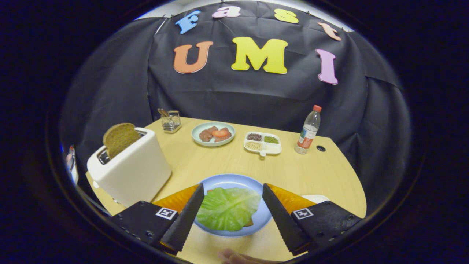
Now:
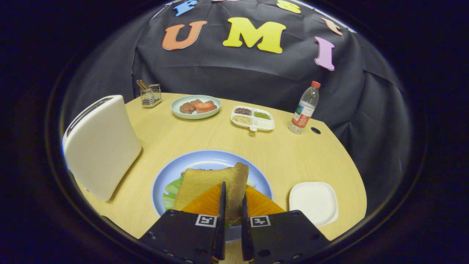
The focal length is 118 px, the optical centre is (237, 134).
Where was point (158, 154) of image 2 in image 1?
[185, 176]
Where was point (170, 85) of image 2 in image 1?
[186, 109]
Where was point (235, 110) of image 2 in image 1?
[247, 137]
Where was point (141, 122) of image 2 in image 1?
[165, 147]
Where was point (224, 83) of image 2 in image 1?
[236, 107]
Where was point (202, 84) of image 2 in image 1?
[216, 109]
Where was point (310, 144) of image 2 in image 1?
[314, 162]
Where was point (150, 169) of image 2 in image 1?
[179, 188]
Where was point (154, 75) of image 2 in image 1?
[170, 99]
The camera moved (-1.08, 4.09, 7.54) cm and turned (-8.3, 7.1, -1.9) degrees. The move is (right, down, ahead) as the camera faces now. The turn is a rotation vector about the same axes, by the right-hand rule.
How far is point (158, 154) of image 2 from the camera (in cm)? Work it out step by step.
Same point in image 1: (185, 176)
Lens distortion: too large to triangulate
Depth by eye ≈ 22.9 cm
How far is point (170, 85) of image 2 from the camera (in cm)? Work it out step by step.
Same point in image 1: (186, 109)
Lens distortion: too large to triangulate
Depth by eye ≈ 62.3 cm
